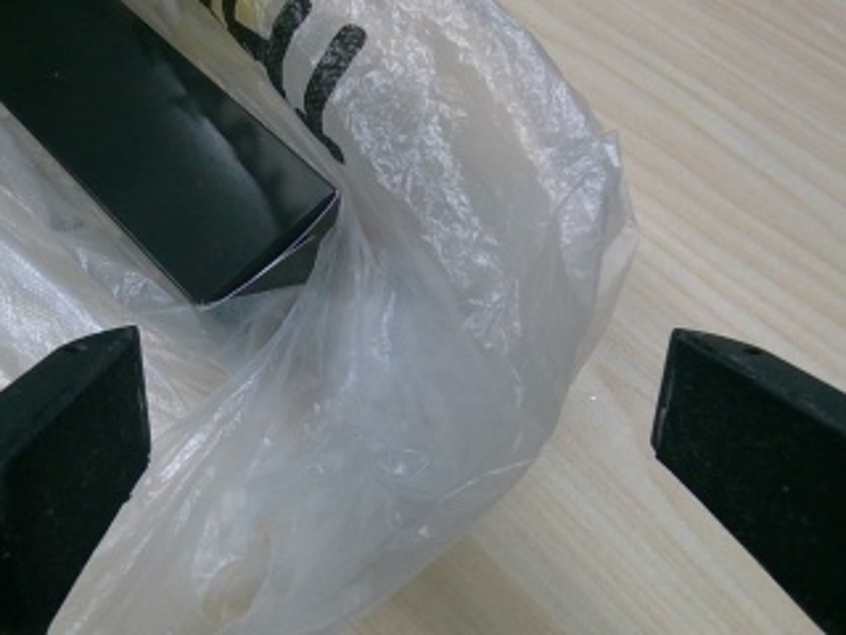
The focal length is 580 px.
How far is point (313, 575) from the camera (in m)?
0.176
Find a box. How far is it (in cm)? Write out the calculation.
Location: (120, 130)
Opposite edges: (71, 176), (179, 56)
Size in the image = √((179 - 71)² + (176 - 56)²) = 161 px
True size ≈ 5.2 cm
Distance = focal length × true size / size in the image = 580 × 5.2 / 161 = 18.7 cm
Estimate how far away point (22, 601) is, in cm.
6.3
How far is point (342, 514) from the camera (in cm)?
18.0
